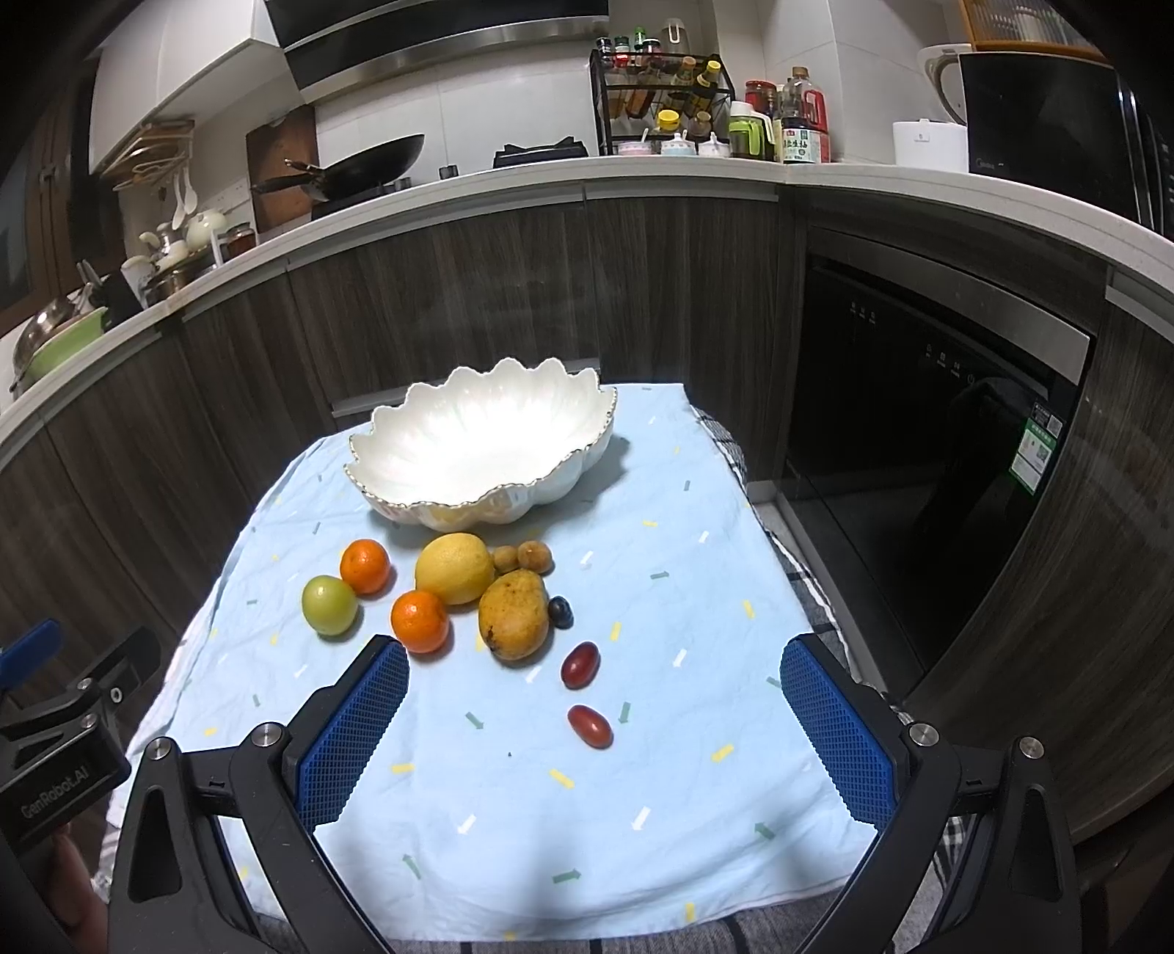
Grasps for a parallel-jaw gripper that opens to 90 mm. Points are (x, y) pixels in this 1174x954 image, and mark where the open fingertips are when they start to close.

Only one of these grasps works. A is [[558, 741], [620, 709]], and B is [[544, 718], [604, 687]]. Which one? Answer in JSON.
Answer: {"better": "A", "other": "slips"}

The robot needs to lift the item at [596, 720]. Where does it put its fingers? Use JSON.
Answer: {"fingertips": [[557, 697], [627, 758]]}

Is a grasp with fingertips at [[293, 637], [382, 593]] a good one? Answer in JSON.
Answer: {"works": true}

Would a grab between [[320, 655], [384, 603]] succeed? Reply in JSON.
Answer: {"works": false, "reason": "slips"}

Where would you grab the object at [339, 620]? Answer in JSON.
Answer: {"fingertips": [[305, 639], [367, 590]]}

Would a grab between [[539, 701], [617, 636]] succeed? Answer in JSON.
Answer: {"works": true}

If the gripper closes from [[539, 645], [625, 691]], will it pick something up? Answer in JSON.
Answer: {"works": false, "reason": "blocked"}

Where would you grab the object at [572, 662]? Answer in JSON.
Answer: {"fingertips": [[551, 699], [609, 641]]}

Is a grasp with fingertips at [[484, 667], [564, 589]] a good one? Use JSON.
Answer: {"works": true}

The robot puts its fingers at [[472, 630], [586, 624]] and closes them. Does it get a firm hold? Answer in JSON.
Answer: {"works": true}

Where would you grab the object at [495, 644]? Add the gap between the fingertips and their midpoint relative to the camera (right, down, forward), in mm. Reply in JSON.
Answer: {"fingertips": [[470, 638], [582, 601]], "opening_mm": 84, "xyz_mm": [-47, 79, 308]}

